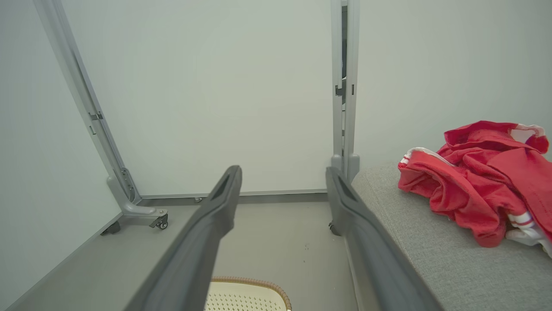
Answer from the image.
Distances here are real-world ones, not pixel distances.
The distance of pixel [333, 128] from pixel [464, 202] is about 547 mm.
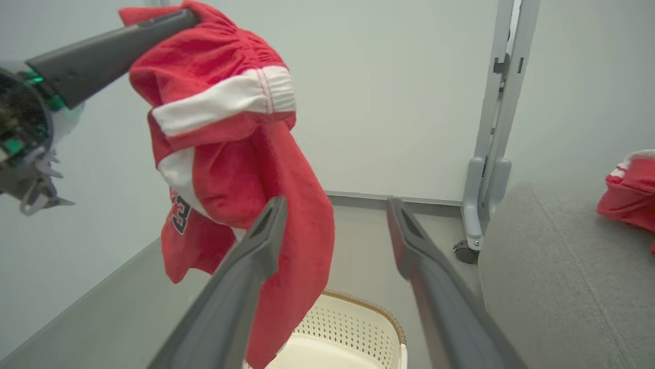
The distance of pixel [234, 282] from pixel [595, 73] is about 839 mm.
